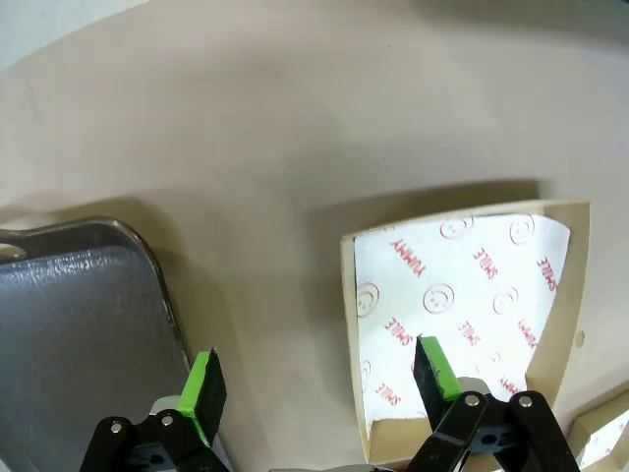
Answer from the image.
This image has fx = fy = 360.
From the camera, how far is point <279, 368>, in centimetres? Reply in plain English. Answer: In this image, the depth of point <279, 368> is roughly 19.4 centimetres.
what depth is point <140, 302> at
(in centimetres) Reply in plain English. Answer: The distance between the lens and point <140, 302> is 17.8 centimetres.
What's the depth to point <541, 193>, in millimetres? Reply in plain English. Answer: Seen from the camera, point <541, 193> lies at a depth of 169 millimetres.
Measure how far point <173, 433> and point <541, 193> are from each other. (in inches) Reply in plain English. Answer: Taking depth into account, point <173, 433> and point <541, 193> are 8.0 inches apart.
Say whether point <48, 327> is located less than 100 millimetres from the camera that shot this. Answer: No
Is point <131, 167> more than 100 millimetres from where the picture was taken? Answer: Yes
